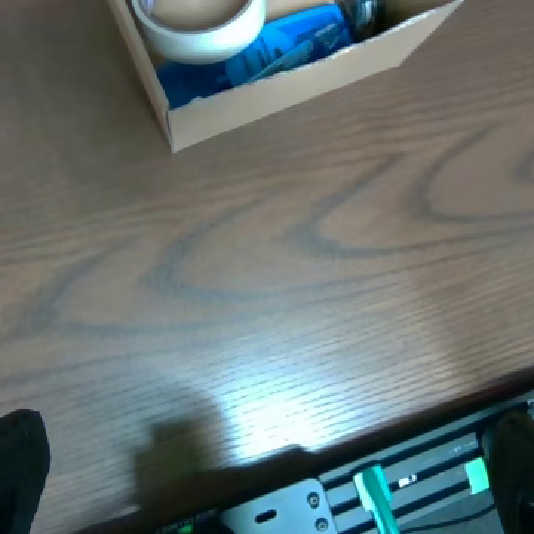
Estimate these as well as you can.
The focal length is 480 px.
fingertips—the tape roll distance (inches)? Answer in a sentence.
The gap between the jaw tips and the tape roll is about 11.2 inches.
